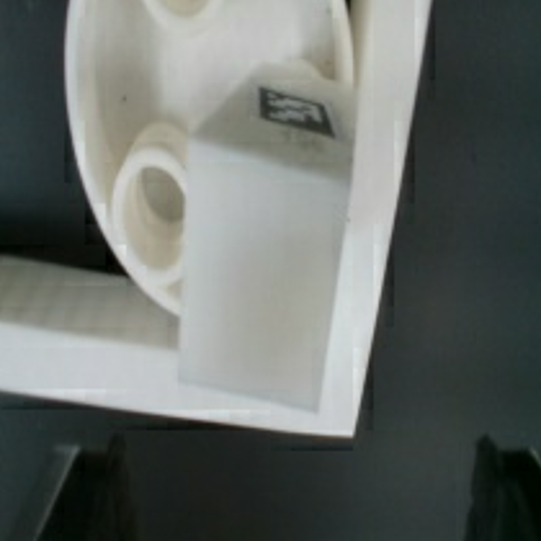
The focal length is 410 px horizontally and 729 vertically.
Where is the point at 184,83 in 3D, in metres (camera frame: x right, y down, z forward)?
(-0.034, -0.041, 0.159)

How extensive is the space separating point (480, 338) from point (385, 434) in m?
0.057

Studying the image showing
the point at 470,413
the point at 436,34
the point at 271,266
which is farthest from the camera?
the point at 470,413

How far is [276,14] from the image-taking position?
0.153m

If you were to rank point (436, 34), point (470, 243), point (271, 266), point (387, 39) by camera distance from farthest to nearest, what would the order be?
point (470, 243)
point (436, 34)
point (387, 39)
point (271, 266)

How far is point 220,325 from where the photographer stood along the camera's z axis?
0.307 feet

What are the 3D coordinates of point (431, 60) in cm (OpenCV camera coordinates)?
(6.8, -5.0, 17.1)

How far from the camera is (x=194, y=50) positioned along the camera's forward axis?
156 millimetres

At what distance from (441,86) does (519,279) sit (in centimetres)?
7.5

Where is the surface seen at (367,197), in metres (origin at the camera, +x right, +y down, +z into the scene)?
(0.037, -0.016, 0.154)

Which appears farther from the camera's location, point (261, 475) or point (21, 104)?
point (261, 475)

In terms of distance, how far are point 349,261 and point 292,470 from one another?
3.87 inches

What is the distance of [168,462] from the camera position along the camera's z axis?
22.8 cm

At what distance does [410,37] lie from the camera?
0.137 m

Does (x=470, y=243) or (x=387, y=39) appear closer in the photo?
(x=387, y=39)

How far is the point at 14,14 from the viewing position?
16.0cm

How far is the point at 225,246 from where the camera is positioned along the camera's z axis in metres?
0.088

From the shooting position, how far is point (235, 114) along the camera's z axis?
99mm

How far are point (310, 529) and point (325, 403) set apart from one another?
0.273ft

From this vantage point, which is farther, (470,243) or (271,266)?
(470,243)

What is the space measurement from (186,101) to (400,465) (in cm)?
16.4

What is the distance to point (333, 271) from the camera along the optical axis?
0.091 meters

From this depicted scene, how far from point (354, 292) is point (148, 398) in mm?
92
